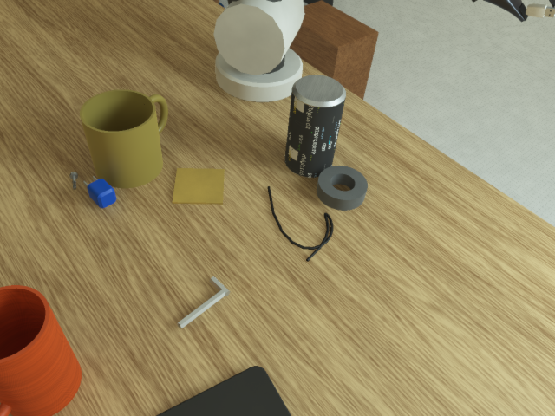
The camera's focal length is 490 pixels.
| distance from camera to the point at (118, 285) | 21 inches |
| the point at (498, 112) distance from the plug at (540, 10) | 73 inches |
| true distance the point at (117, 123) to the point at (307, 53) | 61 inches |
